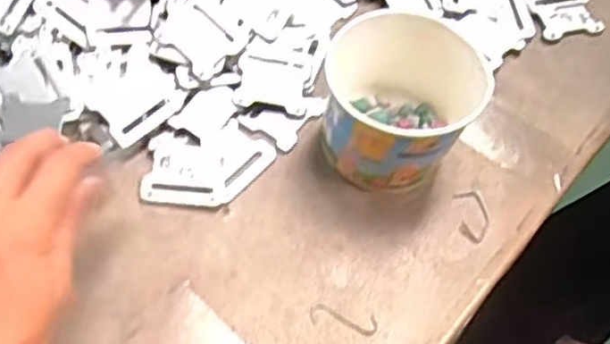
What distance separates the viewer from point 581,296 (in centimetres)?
80.3

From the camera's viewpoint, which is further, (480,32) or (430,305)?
(480,32)

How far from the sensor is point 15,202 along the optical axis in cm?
29.0

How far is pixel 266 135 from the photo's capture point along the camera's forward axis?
449 mm

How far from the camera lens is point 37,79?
429 mm

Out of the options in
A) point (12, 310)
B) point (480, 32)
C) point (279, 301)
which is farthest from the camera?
point (480, 32)

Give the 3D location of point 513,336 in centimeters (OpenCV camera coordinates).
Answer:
(26.1, 20.7, 87.7)

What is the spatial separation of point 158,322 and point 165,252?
0.141 ft

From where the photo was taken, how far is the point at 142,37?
459mm

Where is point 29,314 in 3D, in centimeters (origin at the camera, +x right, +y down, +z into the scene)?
(-11.6, 6.0, 27.9)

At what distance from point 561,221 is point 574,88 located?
0.319 meters

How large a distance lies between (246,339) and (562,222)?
1.708 ft

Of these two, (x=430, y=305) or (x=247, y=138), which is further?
(x=247, y=138)

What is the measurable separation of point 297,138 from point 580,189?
41.6cm

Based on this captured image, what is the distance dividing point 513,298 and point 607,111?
1.358ft

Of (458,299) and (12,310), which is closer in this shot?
(12,310)

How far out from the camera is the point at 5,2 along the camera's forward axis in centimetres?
44.7

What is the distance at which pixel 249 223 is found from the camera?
41.7cm

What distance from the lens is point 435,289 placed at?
40.8 centimetres

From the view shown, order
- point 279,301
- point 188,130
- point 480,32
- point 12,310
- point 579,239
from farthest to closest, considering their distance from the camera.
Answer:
point 579,239 > point 480,32 > point 188,130 > point 279,301 > point 12,310

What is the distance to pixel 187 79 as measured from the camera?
0.449m

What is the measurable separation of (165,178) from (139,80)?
0.240ft

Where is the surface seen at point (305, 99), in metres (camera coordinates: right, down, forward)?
(0.000, -0.049, 0.462)
